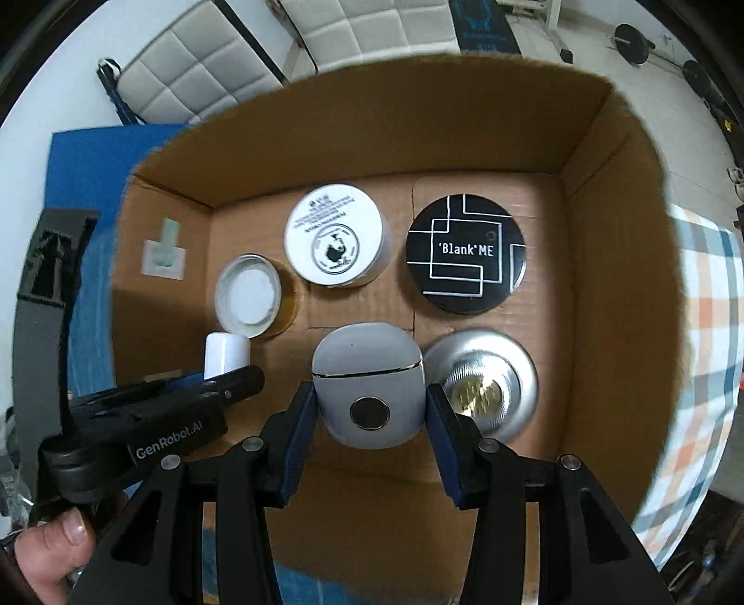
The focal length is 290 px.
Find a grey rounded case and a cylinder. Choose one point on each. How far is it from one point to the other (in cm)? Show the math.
Grey rounded case: at (368, 382), depth ≈ 10.5 cm
Cylinder: at (227, 356), depth ≈ 16.2 cm
Difference in the image plane ≈ 8.8 cm
Depth difference = 16.2 - 10.5 = 5.7 cm
Distance = √(difference in the image plane² + depth difference²) = √(8.8² + 5.7²) = 10.5 cm
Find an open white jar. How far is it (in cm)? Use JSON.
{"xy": [249, 296], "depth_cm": 19.7}
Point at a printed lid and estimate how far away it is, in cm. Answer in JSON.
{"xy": [333, 235], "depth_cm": 16.8}
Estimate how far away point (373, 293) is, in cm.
20.0
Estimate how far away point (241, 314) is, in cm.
19.9
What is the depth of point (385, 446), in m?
0.11
